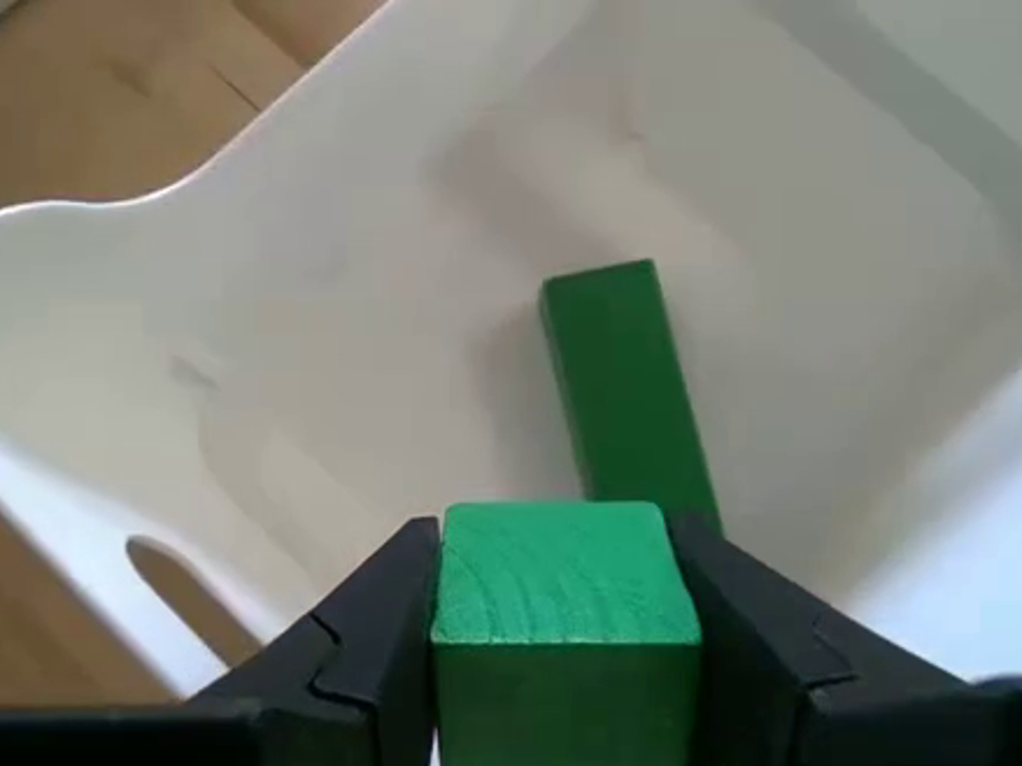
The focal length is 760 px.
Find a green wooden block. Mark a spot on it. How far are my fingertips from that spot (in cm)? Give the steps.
Where the fingertips would meet: at (546, 550), depth ≈ 10.9 cm
Green wooden block: at (564, 625), depth ≈ 8.0 cm
Ahead = object depth - fingertip depth = 8.0 - 10.9 = -2.9 cm
Right of the fingertips ≈ -0.1 cm
Down from the fingertips ≈ 0.3 cm
Straight-line distance = sqrt(ahead^2 + right^2 + down^2) = sqrt((-2.9)^2 + (-0.1)^2 + 0.3^2) = 2.9 cm
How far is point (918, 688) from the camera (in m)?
0.06
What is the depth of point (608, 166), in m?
0.18
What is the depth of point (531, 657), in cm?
7.8
